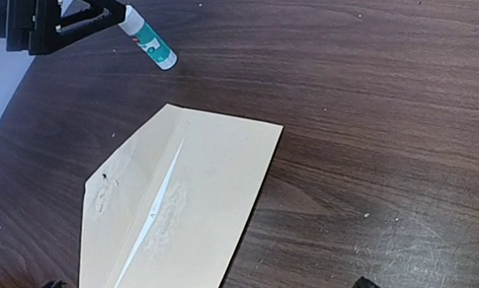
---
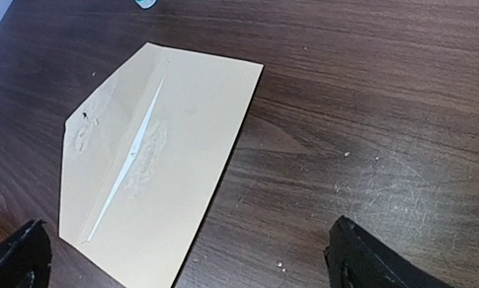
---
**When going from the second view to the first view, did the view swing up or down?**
up

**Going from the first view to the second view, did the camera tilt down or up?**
down

